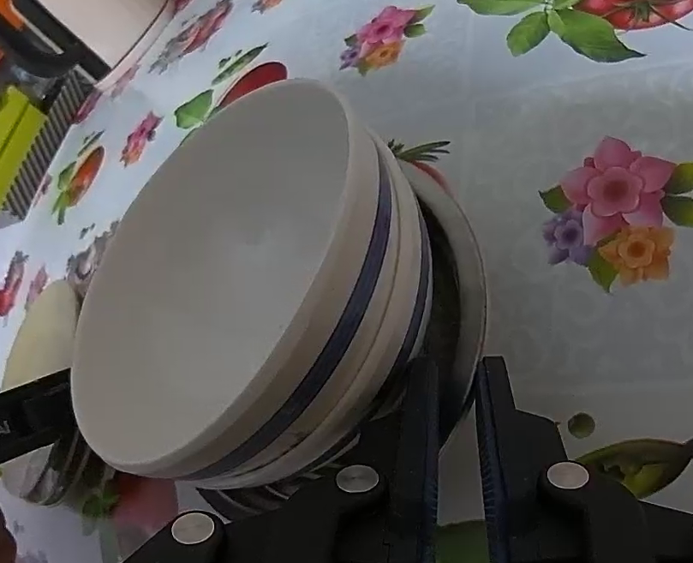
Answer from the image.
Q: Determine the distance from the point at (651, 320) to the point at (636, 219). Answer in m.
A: 0.035 metres.
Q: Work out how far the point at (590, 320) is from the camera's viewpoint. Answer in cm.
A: 14.9 centimetres.
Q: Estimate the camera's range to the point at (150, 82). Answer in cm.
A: 47.2 centimetres.
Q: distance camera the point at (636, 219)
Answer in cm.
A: 15.1 centimetres.
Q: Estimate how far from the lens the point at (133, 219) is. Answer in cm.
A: 16.9 centimetres.
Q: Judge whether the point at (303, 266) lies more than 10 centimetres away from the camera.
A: Yes.
